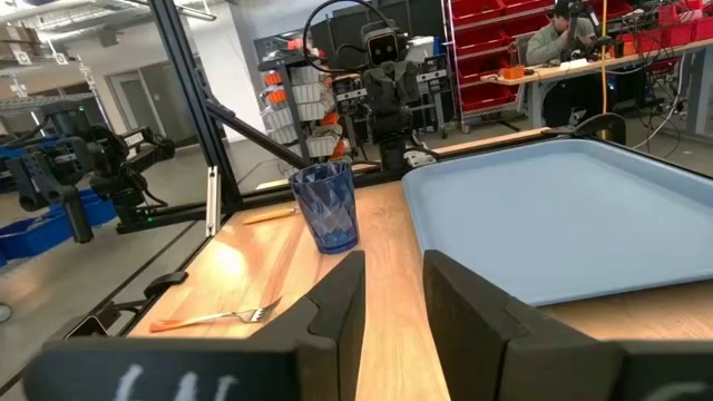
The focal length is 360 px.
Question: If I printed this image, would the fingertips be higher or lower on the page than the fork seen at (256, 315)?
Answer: The fingertips are higher in the image.

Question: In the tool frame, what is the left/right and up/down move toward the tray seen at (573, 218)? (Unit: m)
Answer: Aligning the claw with the tray seen at (573, 218) in the tool frame takes 0.260 m right and 0.123 m down.

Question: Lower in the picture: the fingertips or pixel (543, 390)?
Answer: Pixel (543, 390) is lower in the picture.

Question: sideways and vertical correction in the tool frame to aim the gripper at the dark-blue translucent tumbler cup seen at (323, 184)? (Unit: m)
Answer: Move 0.055 m left and 0.084 m down.

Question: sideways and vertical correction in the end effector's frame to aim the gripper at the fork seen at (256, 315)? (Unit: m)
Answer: The gripper should go 0.124 m left and 0.203 m down.

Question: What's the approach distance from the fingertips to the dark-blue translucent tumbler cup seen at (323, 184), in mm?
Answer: 339 mm in the pointing direction.

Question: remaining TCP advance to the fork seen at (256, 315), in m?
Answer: Still 0.233 m.

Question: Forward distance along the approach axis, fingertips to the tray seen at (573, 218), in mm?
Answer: That'd be 319 mm.

